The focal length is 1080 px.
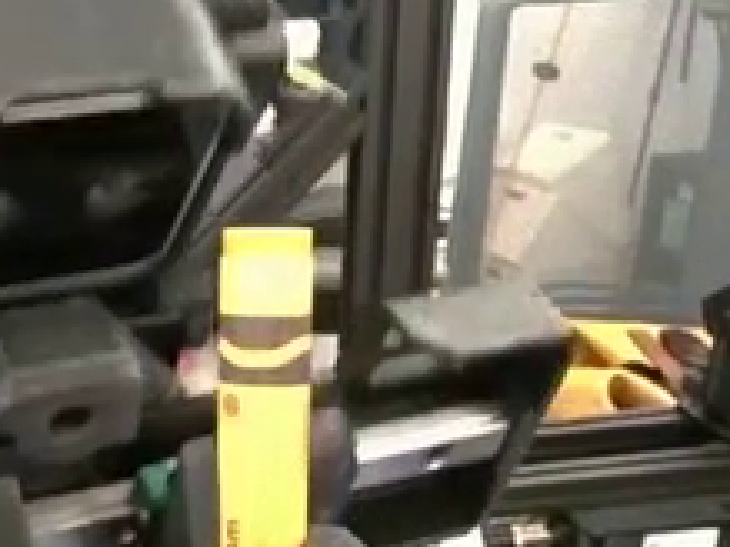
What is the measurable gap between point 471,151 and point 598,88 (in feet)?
0.488

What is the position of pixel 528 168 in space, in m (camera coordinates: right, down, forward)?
(0.169, -0.111, 1.272)

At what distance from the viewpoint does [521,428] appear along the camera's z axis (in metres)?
0.202

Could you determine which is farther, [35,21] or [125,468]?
[125,468]

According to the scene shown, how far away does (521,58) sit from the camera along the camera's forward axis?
4.063 feet

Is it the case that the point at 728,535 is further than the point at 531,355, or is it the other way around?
the point at 728,535

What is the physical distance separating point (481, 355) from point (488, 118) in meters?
1.070

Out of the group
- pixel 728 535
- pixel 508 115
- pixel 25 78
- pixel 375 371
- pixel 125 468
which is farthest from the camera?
pixel 508 115

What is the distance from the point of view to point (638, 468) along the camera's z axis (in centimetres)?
61.7

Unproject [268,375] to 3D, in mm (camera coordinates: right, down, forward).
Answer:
(-9, 10, 102)

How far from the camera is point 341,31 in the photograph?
493 millimetres

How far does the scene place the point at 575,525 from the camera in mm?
598

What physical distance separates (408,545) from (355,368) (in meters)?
0.043

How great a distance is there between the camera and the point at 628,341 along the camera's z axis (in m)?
1.158

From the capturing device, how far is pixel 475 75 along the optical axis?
122.6cm

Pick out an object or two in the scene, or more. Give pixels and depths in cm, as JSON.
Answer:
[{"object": "orange crayon", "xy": [265, 495], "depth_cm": 10.1}]

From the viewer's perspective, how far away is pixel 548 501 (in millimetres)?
596

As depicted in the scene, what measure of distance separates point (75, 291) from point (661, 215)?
1207 mm
